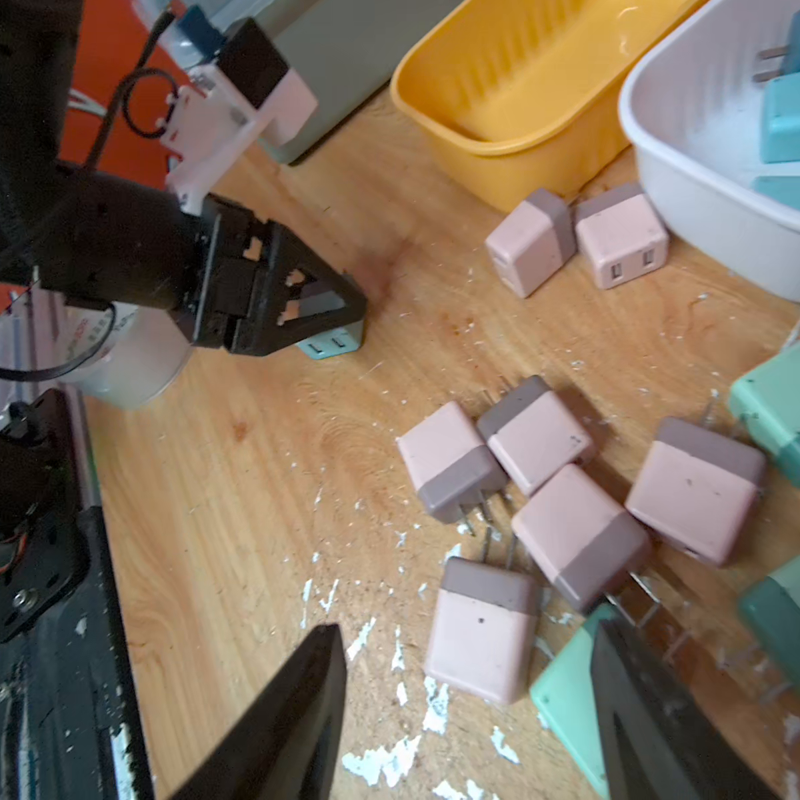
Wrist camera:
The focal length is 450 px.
the white bin at 692,95 target offset from the fingertips ... right: 13.3 cm, up: 11.5 cm, forward: 25.4 cm
Cam-frame gripper up/down to face the yellow bin at 510,81 ... up
axial distance tip to the yellow bin at 510,81 ... 38.6 cm
